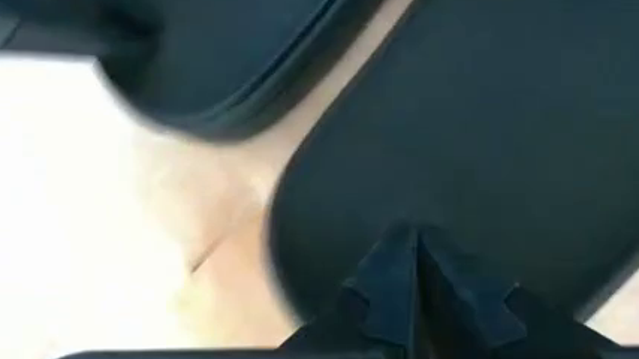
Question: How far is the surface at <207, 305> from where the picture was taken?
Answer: 16.2 cm

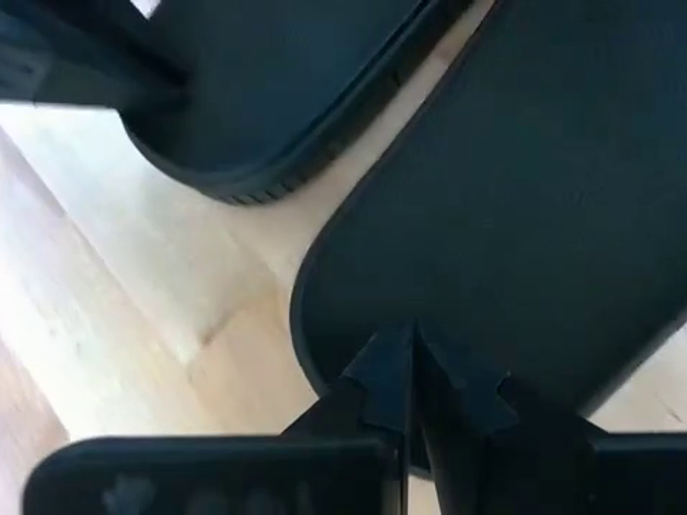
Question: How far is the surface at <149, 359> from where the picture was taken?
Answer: 16.3 cm

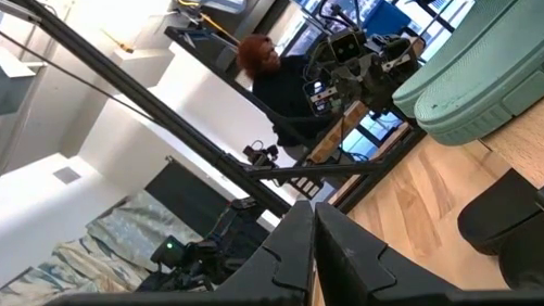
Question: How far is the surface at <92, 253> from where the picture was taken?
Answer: 318.2 cm

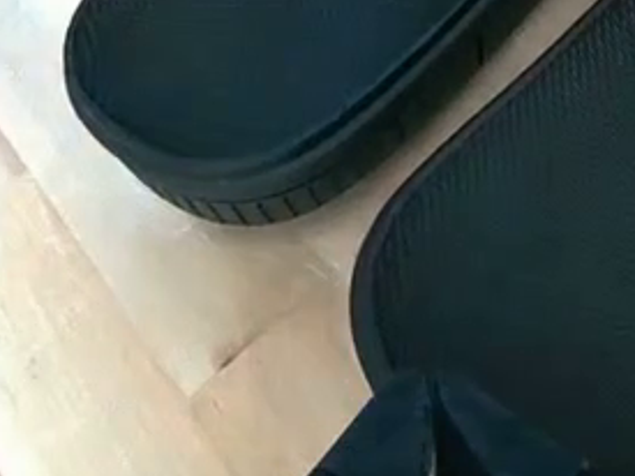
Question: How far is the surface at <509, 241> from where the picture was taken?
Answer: 13.7 cm

